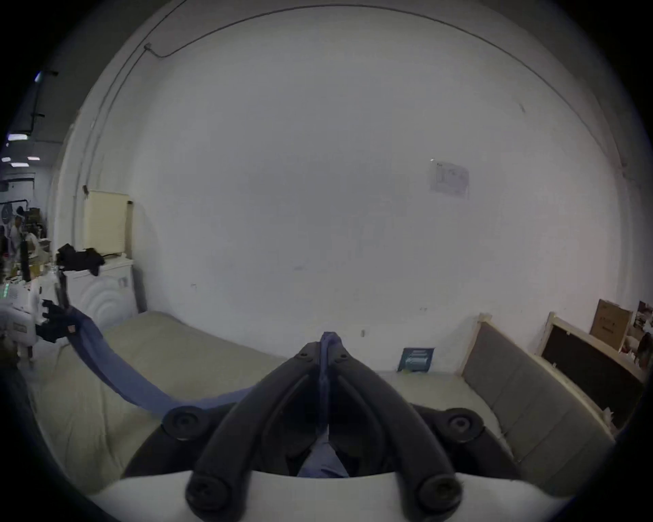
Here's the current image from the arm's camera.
Can you tell how far point [167, 184] is from the camera (inches)?
=> about 36.4 inches
From the viewpoint of this shot, is point [248, 159] under 43 inches away? Reply YES or NO.
=> YES
Distance between point [484, 316] and point [280, 311] please
(Unit: inches)
=> about 40.2 inches
Looking at this photo, what's the depth of point [224, 348] (inches)?
=> about 33.5 inches
What distance is there between point [315, 303] and point [248, 159] (inches)?
=> about 31.2 inches
Could you tell me how far apart point [303, 207] and point [224, 348] really are (inches)?
=> about 32.2 inches
Can you tell how far point [303, 207] is from the camera (inches)?
=> about 32.9 inches
